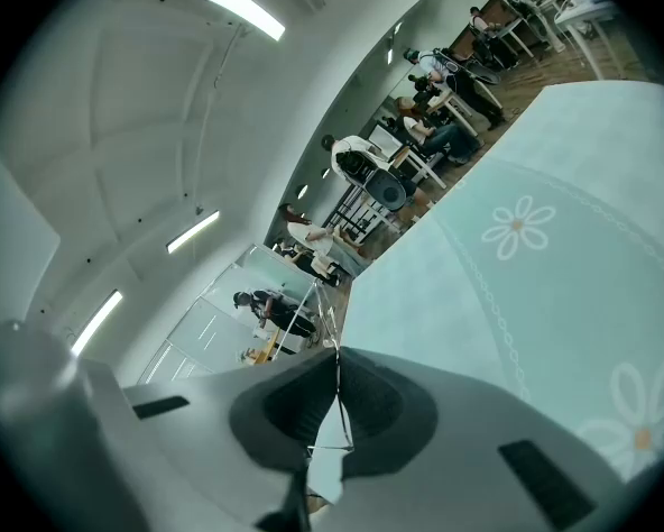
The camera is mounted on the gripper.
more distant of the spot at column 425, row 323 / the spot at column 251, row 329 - The spot at column 251, row 329.
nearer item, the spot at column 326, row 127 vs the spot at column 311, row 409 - The spot at column 311, row 409.
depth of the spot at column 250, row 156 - 10 feet.
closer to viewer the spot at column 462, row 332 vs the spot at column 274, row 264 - The spot at column 462, row 332.
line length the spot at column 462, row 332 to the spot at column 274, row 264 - 15 feet.
